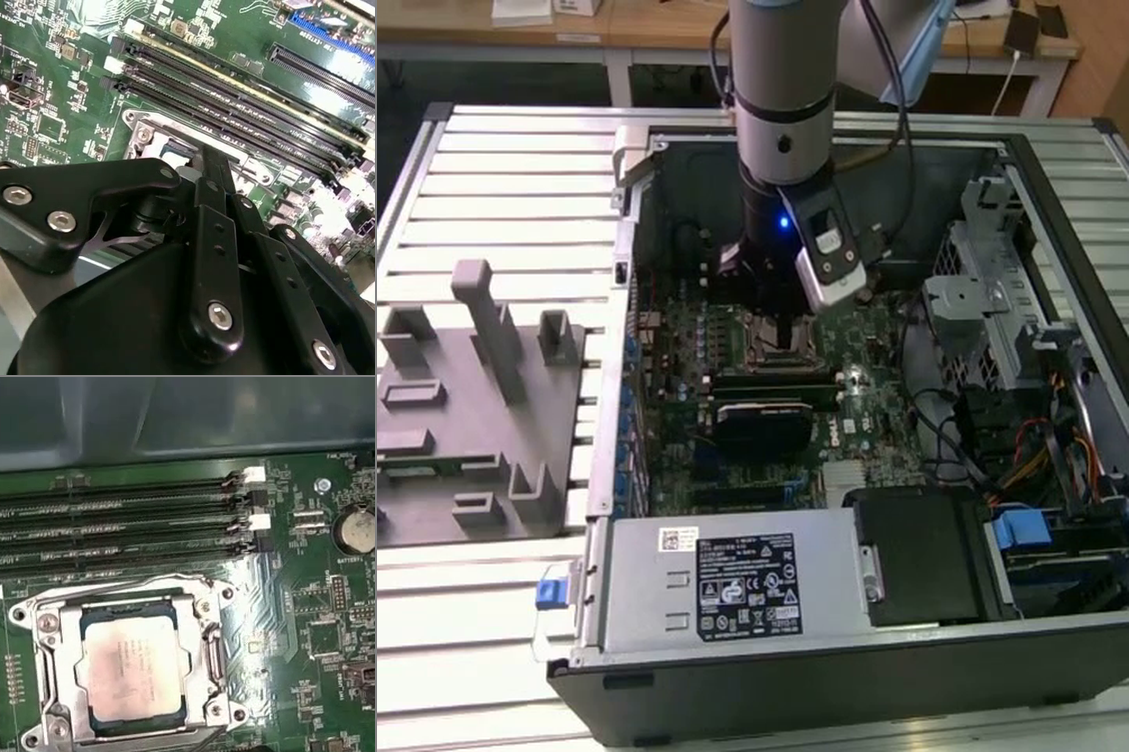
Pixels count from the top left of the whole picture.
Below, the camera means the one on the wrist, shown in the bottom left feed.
[request] Work out how much farther the green motherboard at (329, 628) lies from the camera than the pale silver square cpu at (135, 676) does.
A. 4.7cm
B. 3.2cm
C. 2.2cm
D. 6.8cm
[reply] B. 3.2cm
[request] which one is more distant the spot at (160, 380) or the spot at (0, 741)
A. the spot at (160, 380)
B. the spot at (0, 741)
[reply] B. the spot at (0, 741)
[request] Does the spot at (214, 585) fall at a range of less than 40cm from the camera?
A. Yes
B. No
[reply] A. Yes
[request] Does the camera see the spot at (169, 413) from a shorter distance than the spot at (68, 527)?
A. Yes
B. No
[reply] A. Yes
